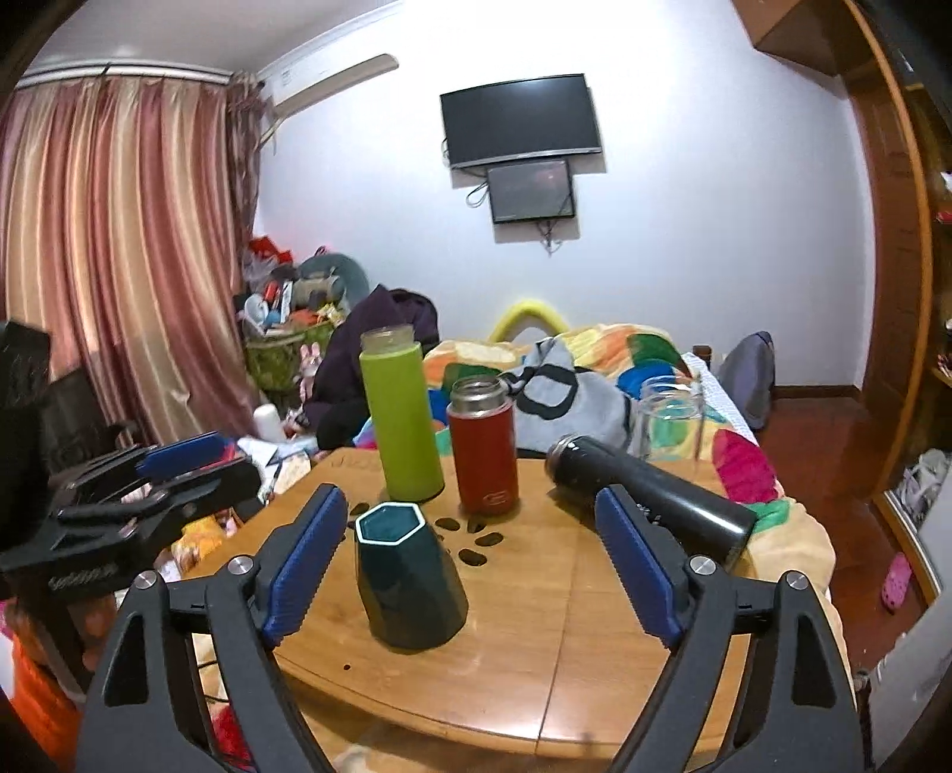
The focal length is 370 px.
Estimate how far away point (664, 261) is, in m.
1.516
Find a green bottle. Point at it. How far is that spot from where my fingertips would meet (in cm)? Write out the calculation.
Where the fingertips would meet: pixel (470, 496), depth ≈ 12.9 cm
Green bottle: pixel (391, 358), depth ≈ 33.2 cm
Ahead = object depth − fingertip depth = 33.2 − 12.9 = 20.3 cm
Right of the fingertips ≈ -7.0 cm
Down from the fingertips ≈ -7.0 cm
Straight-line distance = √(ahead² + right² + down²) = √(20.3² + (-7.0)² + (-7.0)²) = 22.6 cm
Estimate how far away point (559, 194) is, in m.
1.478
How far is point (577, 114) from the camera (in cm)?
128.7
